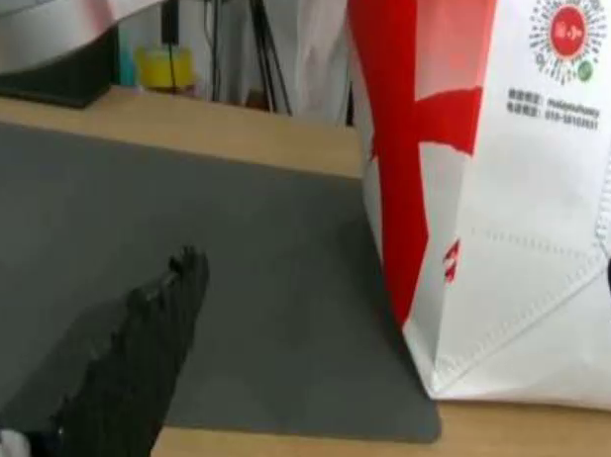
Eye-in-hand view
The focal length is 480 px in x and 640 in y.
**Guess how far the round red logo is from the lens. Give it in inches.**
10.4

**Can I get the width of the round red logo in inches?**
0.8

